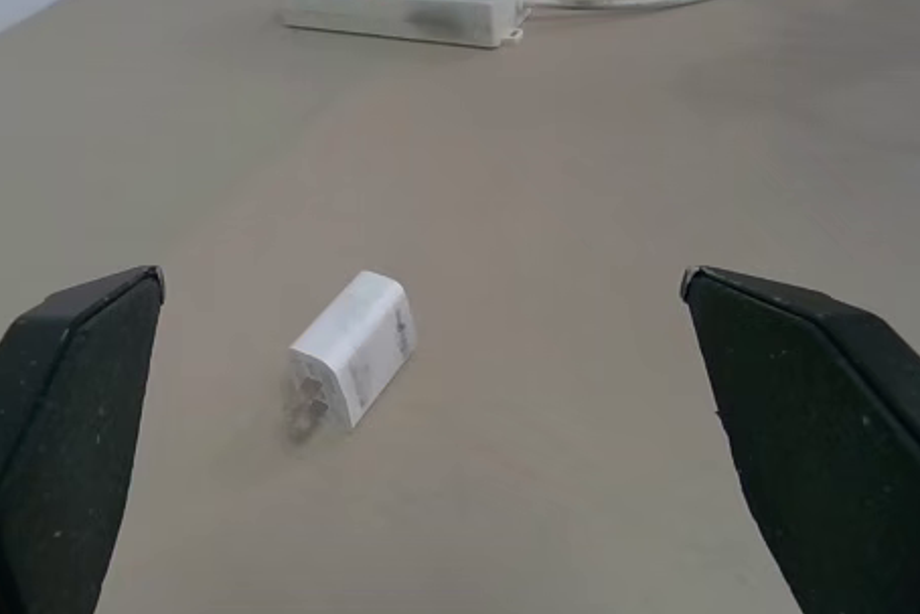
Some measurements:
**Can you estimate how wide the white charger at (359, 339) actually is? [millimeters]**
About 49 mm across.

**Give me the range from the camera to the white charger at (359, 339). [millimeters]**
Roughly 269 mm.

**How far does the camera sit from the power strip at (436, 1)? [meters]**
Maybe 0.485 m.

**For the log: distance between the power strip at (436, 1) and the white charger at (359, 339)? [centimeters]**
My estimate is 28.4 cm.

